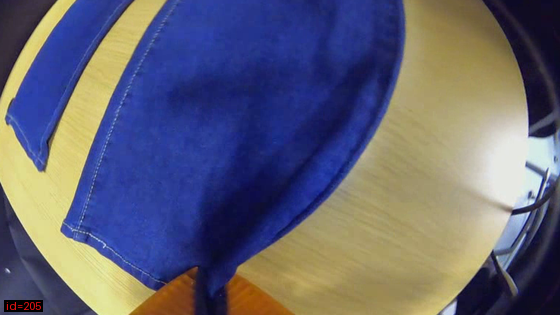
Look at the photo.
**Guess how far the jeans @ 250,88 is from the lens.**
12.8 cm.

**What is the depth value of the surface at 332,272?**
12.0 cm.

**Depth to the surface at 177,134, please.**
13.1 cm.

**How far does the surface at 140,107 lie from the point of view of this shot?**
13.5 cm.

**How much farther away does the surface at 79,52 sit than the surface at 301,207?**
3.2 cm.

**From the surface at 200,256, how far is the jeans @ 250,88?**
11.8 cm.

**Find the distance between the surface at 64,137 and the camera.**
15.1 cm.

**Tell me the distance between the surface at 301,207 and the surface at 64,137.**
22.0 cm.

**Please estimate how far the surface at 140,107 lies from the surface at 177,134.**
3.9 cm.

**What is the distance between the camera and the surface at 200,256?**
12.5 cm.

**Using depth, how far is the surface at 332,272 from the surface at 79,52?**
31.0 cm.

